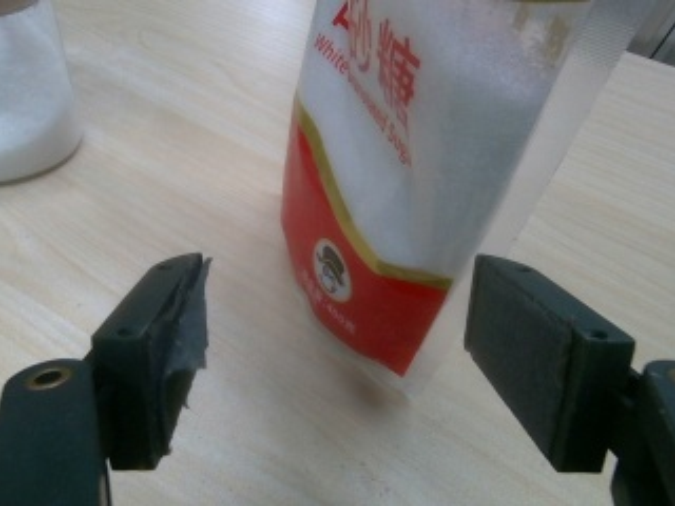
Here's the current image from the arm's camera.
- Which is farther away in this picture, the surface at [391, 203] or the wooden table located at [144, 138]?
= wooden table located at [144, 138]
